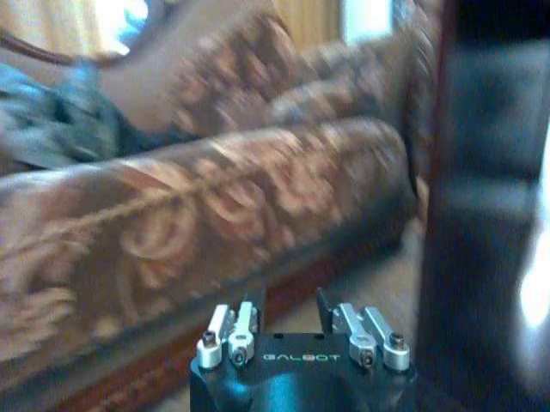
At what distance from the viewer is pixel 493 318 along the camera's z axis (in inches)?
20.80

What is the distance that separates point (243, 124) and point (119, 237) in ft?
2.828

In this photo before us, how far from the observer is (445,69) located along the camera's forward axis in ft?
1.747

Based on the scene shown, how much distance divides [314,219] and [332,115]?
438 mm

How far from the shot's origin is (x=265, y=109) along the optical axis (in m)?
1.363

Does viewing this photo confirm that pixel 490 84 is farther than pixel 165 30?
No

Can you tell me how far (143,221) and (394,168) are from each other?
2.594 ft

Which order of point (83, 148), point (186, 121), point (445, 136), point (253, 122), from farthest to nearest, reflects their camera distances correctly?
point (253, 122), point (186, 121), point (83, 148), point (445, 136)

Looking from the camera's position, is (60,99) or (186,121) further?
(186,121)

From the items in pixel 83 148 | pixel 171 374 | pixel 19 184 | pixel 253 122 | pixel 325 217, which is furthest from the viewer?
pixel 253 122

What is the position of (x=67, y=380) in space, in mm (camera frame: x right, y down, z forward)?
(-386, 234, 504)

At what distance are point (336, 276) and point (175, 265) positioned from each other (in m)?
0.557

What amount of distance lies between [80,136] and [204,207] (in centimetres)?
56.4

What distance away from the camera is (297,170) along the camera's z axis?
702mm

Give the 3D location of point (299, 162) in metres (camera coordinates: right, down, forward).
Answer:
(0.050, -0.088, 0.711)

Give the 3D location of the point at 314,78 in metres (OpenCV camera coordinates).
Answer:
(0.189, -0.527, 1.506)

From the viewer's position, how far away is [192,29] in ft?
4.819

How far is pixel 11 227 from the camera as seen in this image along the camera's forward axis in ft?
1.311

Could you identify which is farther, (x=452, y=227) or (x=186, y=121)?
(x=186, y=121)

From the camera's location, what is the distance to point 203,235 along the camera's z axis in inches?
21.83

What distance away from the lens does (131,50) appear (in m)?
1.313

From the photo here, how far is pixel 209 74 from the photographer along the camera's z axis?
4.057 ft

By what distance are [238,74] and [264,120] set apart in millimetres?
199
